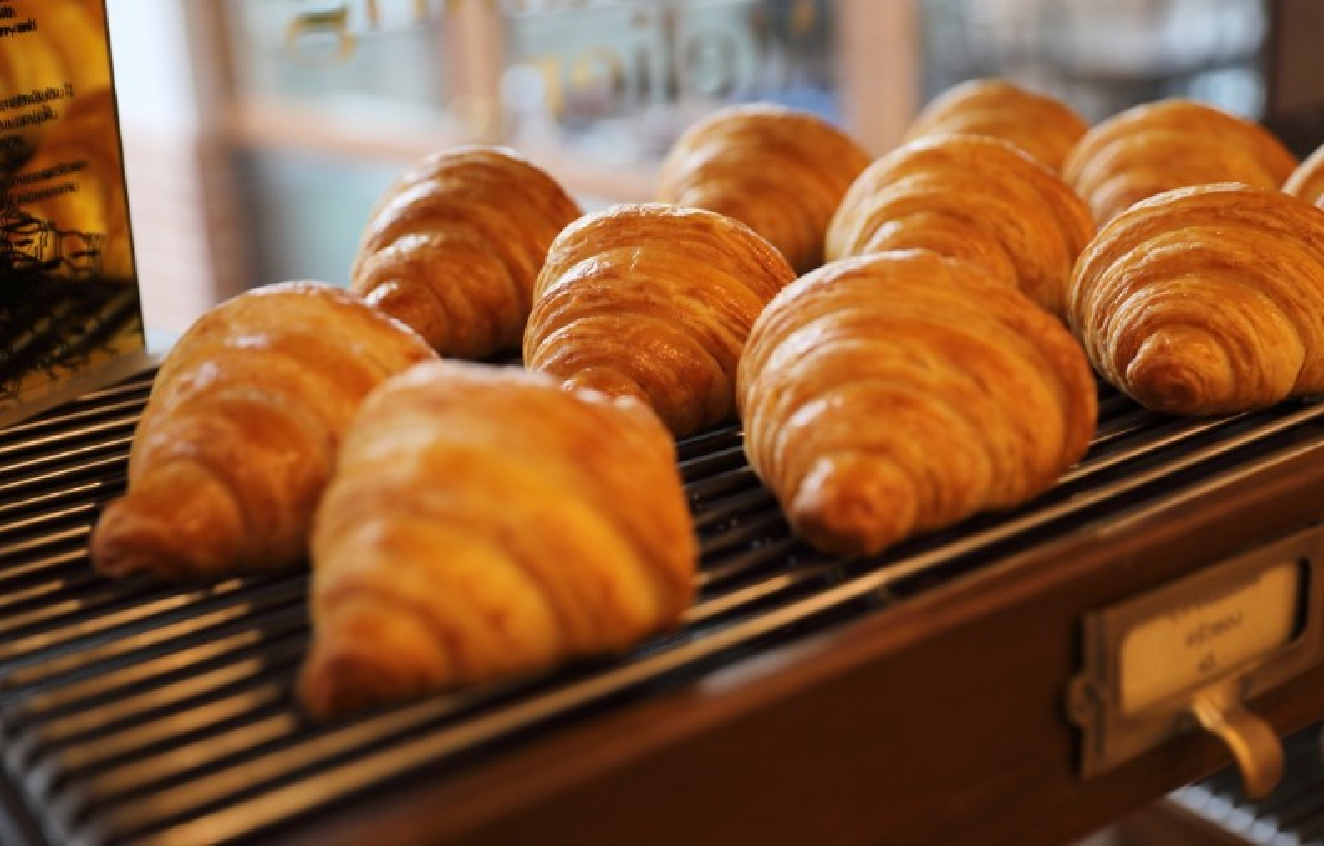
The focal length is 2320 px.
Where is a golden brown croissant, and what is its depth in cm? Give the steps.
Position in the image: (490, 535)
Endpoints: (313, 609), (674, 458)
Apparent size = √((674 − 313)² + (609 − 458)²) = 391 px
Real size ≈ 9.5 cm
Distance = focal length × real size / apparent size = 2320 × 9.5 / 391 = 56.4 cm
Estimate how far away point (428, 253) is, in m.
0.83
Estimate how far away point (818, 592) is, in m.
0.62
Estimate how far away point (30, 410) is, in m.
0.79
